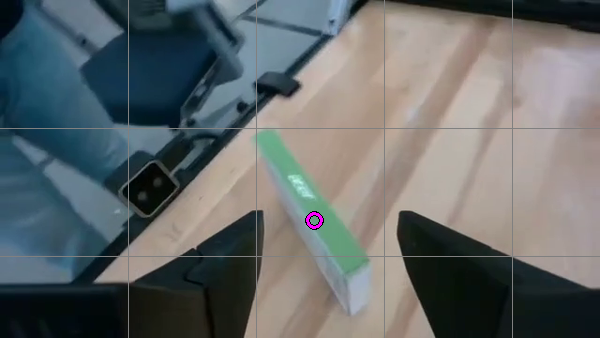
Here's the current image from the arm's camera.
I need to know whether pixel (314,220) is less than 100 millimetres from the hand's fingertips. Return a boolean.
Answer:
True
